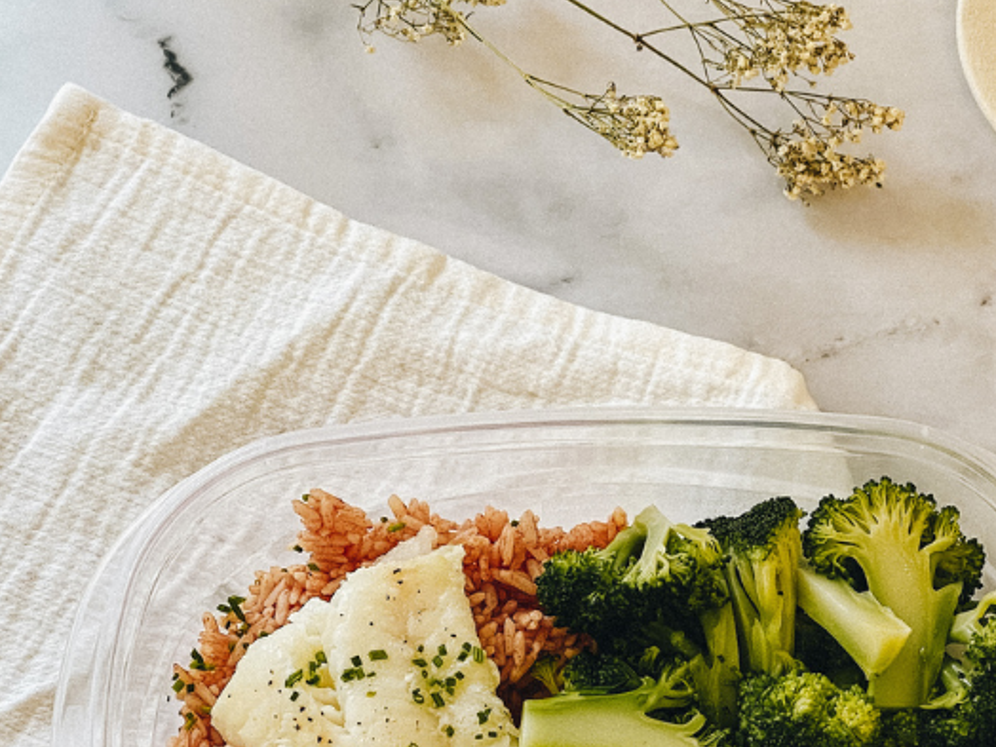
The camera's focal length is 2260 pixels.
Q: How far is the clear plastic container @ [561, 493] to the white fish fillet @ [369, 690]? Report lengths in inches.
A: 3.1 inches
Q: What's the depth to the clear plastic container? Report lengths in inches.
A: 22.5 inches
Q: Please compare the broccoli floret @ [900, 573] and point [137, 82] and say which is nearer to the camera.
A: the broccoli floret @ [900, 573]
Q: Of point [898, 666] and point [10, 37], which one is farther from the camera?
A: point [10, 37]
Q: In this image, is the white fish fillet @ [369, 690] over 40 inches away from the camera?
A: no
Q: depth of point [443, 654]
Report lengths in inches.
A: 20.8 inches
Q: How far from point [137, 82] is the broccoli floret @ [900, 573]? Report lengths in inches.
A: 10.5 inches
